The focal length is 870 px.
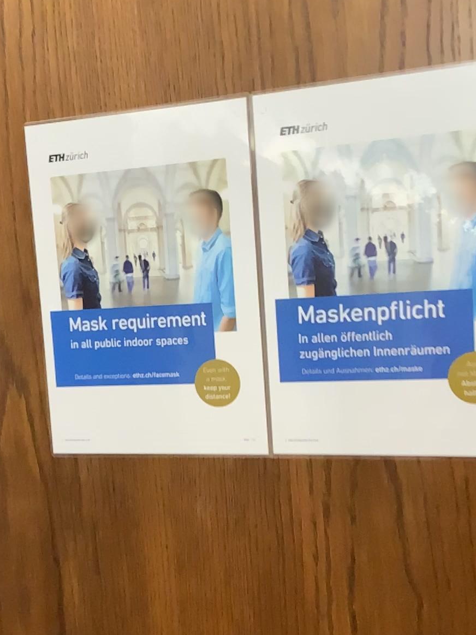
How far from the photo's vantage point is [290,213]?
72 cm

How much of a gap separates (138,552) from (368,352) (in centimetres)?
28

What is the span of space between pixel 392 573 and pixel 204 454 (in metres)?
0.19

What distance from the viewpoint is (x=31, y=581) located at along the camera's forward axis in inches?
32.4

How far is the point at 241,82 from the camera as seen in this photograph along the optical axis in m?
0.72

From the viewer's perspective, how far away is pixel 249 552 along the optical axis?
75 centimetres

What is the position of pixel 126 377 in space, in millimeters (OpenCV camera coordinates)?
(-99, 53, 777)

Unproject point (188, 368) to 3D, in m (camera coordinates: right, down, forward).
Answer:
(-0.04, 0.04, 0.76)

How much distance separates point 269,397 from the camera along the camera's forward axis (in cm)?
73

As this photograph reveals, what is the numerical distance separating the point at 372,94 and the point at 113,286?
0.27 m

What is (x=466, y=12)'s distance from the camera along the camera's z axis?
66 cm

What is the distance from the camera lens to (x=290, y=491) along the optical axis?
2.39 ft

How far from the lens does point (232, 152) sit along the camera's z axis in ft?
2.38

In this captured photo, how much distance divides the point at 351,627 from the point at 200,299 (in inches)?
11.9

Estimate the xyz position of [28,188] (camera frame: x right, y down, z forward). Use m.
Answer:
(-0.19, -0.12, 0.79)

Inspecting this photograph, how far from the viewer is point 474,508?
68cm
